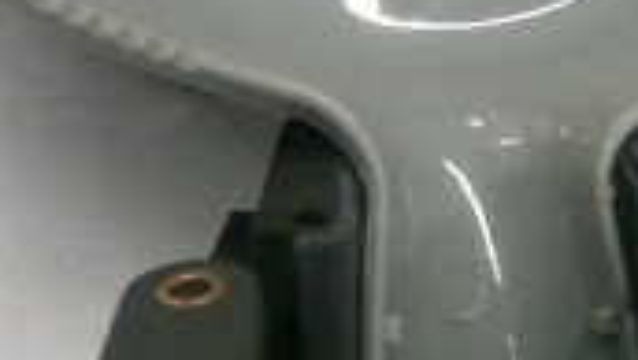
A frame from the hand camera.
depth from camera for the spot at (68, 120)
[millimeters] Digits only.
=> 128
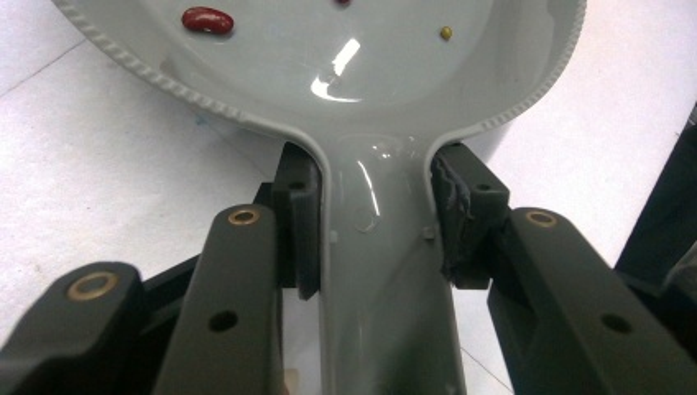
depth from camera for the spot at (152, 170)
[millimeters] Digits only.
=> 109
